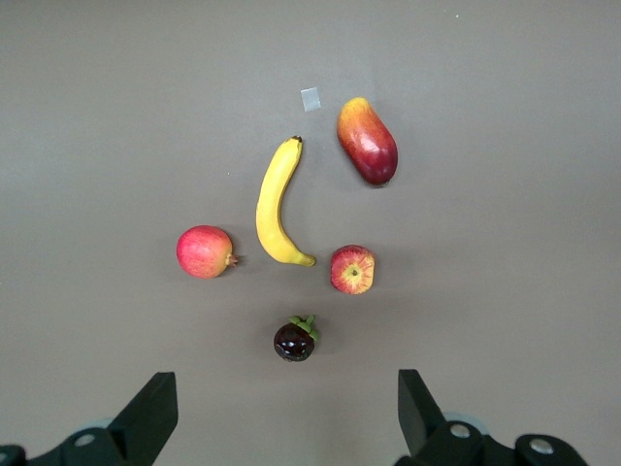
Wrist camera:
Tell me how far into the scene the spot at (92, 283) sits, measured from the camera. [inches] Answer: about 23.7 in
What's the spatial distance between the spot at (526, 213) and the spot at (122, 259) in inches? Answer: about 24.4 in
Give an estimate of the distance between the spot at (288, 197) and the spot at (605, 236). [inches] Answer: about 18.6 in
What depth would a depth sensor at the camera report for the spot at (605, 236) in inches? Answer: about 21.6 in
How far does the camera sit from the spot at (160, 331) in inches? Answer: about 24.1 in
